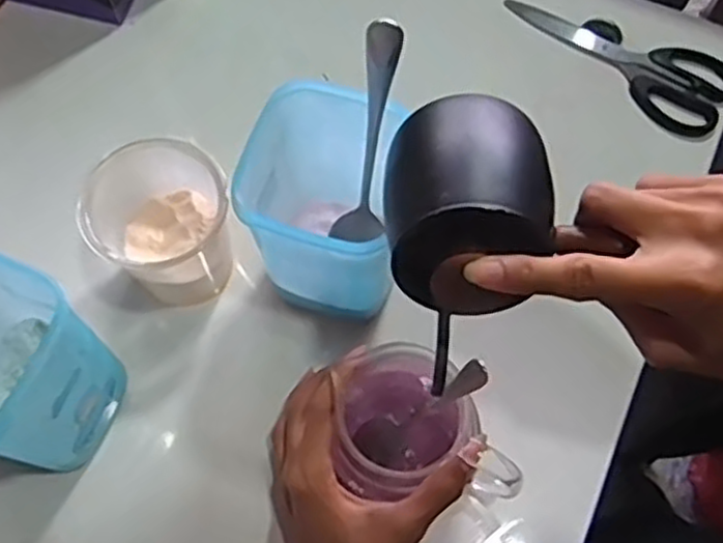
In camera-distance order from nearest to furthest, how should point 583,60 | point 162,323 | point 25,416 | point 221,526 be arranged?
point 25,416 → point 221,526 → point 162,323 → point 583,60

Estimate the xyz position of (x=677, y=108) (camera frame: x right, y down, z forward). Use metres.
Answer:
(0.244, -0.126, 0.583)

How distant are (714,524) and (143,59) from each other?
40.49 inches

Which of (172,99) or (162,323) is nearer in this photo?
(162,323)

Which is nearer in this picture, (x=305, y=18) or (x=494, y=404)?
(x=494, y=404)

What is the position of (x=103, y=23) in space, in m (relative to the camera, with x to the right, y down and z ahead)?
(-0.210, -0.201, 0.614)

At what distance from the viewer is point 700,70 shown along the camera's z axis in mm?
591

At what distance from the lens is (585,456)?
497mm

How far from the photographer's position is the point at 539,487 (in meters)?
0.49

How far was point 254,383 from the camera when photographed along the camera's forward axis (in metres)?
0.52

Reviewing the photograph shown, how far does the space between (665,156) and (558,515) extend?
0.29 metres

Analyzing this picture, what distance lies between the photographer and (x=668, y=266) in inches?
11.62

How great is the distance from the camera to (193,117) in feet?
2.19

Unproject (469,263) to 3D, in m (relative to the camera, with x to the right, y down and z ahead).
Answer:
(0.044, -0.003, 0.307)

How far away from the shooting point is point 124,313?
1.748 feet

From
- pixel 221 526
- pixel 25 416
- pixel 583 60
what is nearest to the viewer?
pixel 25 416

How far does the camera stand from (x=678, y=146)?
0.58m

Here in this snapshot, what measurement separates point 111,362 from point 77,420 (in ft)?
0.14

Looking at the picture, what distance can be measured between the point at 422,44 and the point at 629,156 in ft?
0.64

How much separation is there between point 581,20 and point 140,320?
422mm

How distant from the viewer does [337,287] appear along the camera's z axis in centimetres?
47.6

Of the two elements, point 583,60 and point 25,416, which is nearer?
point 25,416

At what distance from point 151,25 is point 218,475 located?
37.0 cm
